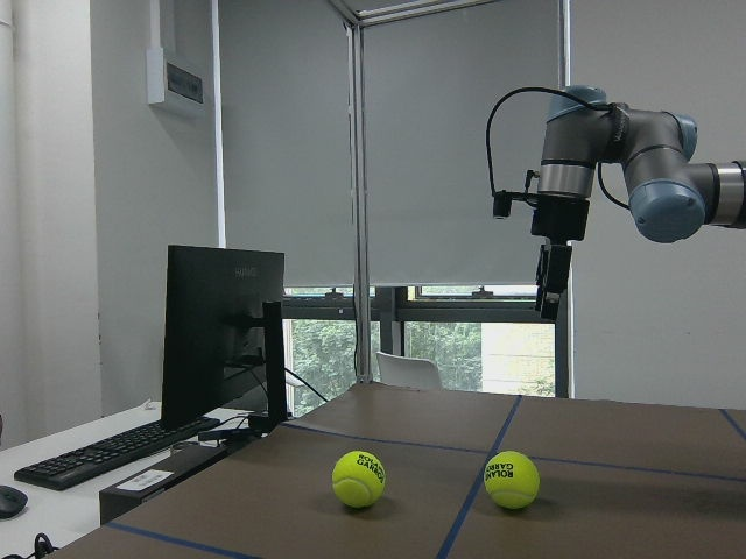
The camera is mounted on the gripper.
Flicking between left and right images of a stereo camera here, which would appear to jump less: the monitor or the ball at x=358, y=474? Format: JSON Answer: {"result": "the monitor"}
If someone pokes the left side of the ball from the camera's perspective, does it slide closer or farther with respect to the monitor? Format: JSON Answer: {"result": "farther"}
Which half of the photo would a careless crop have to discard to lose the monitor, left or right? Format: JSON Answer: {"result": "left"}
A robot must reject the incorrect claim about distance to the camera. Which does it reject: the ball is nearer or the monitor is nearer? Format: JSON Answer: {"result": "the monitor is nearer"}
